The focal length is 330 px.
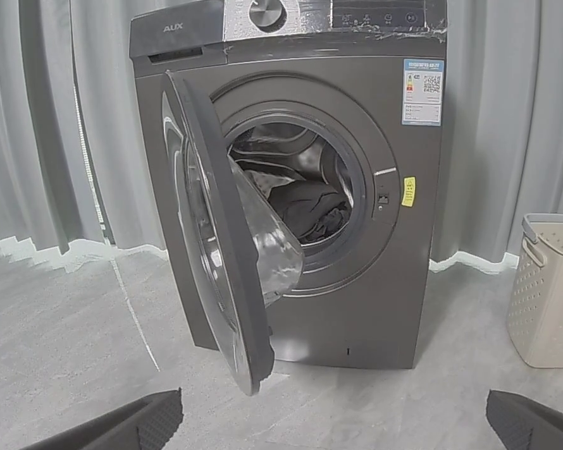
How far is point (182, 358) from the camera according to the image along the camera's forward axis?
0.879 meters

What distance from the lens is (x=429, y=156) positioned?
525 millimetres

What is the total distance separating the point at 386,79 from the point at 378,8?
117mm

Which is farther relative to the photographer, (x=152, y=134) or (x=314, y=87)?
(x=152, y=134)

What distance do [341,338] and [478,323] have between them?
47.0 centimetres

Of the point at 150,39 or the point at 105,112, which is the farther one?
the point at 105,112

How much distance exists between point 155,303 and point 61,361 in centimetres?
37.5

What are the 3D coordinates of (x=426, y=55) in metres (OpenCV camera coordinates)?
(0.227, -0.277, 0.461)

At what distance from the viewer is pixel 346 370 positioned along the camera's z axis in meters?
0.784

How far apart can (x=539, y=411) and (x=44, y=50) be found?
1.715 m

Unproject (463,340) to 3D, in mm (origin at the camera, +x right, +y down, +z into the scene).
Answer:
(508, 333, 809)

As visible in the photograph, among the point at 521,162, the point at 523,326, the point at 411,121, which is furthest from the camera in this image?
the point at 521,162

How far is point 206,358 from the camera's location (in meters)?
0.871

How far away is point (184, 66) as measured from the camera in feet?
1.879

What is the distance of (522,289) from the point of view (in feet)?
2.338

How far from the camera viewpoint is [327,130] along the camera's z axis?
55.9 cm

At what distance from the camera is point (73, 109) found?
4.107 feet

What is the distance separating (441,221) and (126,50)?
4.447 ft

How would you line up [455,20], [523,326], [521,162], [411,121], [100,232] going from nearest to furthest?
[411,121], [523,326], [455,20], [521,162], [100,232]

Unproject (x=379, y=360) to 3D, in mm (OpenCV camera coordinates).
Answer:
(234, 334, 741)

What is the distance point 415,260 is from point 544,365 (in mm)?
506

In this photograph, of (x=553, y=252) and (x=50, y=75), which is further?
(x=50, y=75)

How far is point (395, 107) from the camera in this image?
1.666 feet
